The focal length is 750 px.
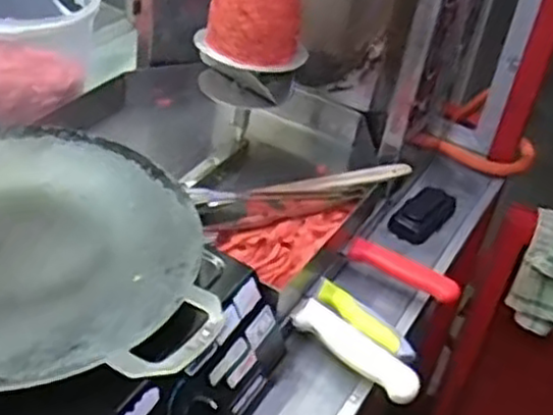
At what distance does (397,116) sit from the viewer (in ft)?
2.952

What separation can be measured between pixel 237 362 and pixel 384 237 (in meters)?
0.339

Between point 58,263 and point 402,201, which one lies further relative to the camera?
point 402,201

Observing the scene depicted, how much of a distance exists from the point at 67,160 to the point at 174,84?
37.6 cm

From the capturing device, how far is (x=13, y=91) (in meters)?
0.905

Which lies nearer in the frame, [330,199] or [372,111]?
[330,199]

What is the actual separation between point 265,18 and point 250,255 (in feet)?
0.863

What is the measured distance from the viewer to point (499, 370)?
1229mm

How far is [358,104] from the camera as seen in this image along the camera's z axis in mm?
1009

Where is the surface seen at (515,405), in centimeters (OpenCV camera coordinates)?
(39.8, 32.9, 128.4)

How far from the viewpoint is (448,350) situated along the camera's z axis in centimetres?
136.8

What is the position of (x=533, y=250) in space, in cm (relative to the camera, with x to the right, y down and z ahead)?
(36.3, 6.0, 108.6)

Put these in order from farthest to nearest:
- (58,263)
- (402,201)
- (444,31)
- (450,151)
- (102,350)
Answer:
(450,151)
(402,201)
(444,31)
(58,263)
(102,350)

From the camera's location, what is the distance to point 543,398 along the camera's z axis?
49.75 inches

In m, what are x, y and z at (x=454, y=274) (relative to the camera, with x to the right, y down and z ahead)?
(0.280, 0.105, 1.200)

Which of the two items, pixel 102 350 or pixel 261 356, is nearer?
pixel 102 350

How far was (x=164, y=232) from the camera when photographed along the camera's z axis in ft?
2.212

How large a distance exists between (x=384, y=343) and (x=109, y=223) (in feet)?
0.974

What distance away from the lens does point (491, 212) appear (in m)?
1.140

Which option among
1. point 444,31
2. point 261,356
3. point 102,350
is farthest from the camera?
point 444,31

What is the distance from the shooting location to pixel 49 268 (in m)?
0.628

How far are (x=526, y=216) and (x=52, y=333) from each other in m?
0.783

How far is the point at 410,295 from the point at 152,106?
463mm
